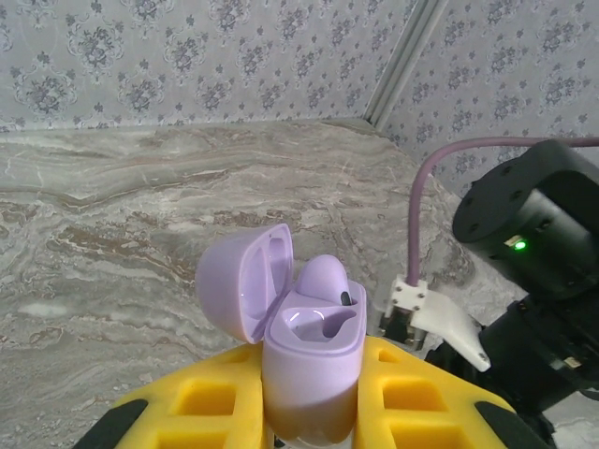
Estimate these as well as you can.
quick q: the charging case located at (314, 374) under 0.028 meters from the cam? no
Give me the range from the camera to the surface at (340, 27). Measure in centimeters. 66.6 centimeters
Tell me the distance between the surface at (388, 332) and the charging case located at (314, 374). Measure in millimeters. 185 millimeters
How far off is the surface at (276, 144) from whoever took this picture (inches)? 24.6 inches
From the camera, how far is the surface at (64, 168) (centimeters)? 42.1 centimeters
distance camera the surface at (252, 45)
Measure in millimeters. 583 millimeters
